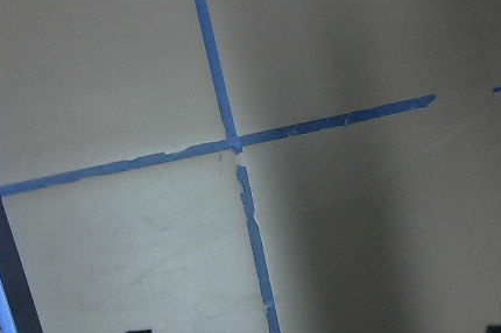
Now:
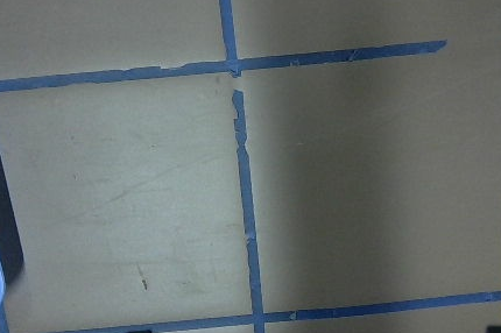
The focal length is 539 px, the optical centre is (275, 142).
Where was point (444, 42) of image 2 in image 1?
[433, 96]
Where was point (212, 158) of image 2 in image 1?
[223, 234]
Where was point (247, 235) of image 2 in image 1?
[266, 305]
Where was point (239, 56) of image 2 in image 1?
[238, 133]
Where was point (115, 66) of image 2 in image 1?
[122, 157]
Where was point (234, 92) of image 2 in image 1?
[238, 168]
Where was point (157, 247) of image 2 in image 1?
[179, 327]
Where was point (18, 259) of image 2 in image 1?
out of view
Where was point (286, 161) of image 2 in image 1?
[295, 228]
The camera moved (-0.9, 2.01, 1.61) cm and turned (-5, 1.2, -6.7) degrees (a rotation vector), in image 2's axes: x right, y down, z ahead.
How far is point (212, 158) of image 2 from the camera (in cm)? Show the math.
Same point in image 1: (223, 234)
Lens distortion: small
Without the rotation = (223, 234) rotated by (5, -1.2, 6.7) degrees = (205, 179)
Parallax in y = 179 - 158 = 21 px
Pixels from centre = 179 - 142 = 37 px
Depth = (focal length * move down - pixels from centre * move ahead) / parallax = (539 * 2.01 - 37 * 1.61) / 21 = (1083.39 - 59.57) / 21 = 1023.82 / 21 = 48.8 cm
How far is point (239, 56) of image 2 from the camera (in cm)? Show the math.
Same point in image 1: (238, 133)
Lens distortion: small
Without the rotation = (238, 133) rotated by (5, -1.2, 6.7) degrees = (230, 81)
Parallax in y = 81 - 56 = 25 px
Pixels from centre = 81 - 142 = -61 px
Depth = (focal length * move down - pixels from centre * move ahead) / parallax = (539 * 2.01 - (-61) * 1.61) / 25 = (1083.39 - (-98.21)) / 25 = 1181.6 / 25 = 47.3 cm
